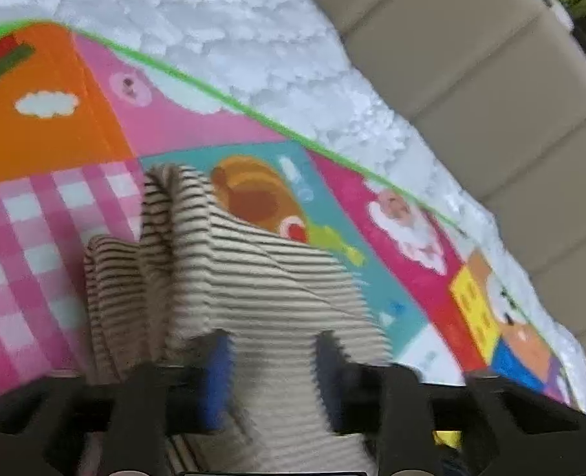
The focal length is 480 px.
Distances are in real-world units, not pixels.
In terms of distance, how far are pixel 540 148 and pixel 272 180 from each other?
59.2cm

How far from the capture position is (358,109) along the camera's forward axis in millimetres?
622

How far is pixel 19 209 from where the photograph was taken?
0.191 m

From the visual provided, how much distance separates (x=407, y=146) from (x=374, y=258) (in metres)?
0.339

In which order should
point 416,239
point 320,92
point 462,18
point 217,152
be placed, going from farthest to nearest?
point 462,18 → point 320,92 → point 416,239 → point 217,152

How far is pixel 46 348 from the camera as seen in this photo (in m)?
0.170

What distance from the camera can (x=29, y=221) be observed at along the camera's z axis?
0.193 metres

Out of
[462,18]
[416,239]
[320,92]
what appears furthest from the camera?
[462,18]

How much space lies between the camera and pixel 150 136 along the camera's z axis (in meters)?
0.279

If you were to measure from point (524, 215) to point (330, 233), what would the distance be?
563 mm

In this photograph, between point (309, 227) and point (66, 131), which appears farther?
point (309, 227)

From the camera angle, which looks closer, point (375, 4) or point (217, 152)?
point (217, 152)

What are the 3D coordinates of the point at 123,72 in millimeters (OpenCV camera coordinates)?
(-110, -108, 291)

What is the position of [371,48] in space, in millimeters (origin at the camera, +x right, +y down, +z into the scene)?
(132, -311, 750)

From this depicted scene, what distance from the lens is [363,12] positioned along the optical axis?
0.729 metres

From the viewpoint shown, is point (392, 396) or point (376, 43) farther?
point (376, 43)

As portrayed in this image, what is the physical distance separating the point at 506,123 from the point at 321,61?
0.336m

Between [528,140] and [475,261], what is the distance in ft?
0.939

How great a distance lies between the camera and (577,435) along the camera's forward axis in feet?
0.219

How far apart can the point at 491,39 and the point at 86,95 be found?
0.666 m

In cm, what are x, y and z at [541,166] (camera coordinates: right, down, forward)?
(42.6, -11.9, 74.8)

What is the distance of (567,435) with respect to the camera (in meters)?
0.067

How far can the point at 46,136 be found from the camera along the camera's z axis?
0.221 m
